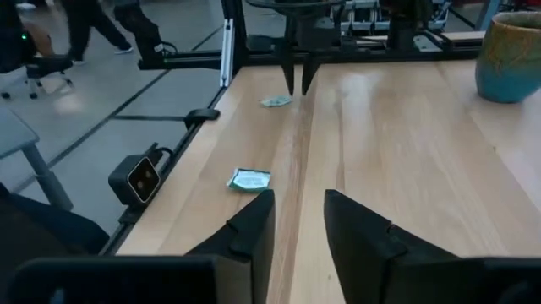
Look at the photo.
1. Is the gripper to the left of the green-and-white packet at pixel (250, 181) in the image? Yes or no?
No.
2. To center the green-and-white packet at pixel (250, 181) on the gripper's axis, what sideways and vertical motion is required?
3.7 cm left, 9.4 cm down.
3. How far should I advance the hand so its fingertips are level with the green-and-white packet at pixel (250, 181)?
Approx. 21.0 cm.
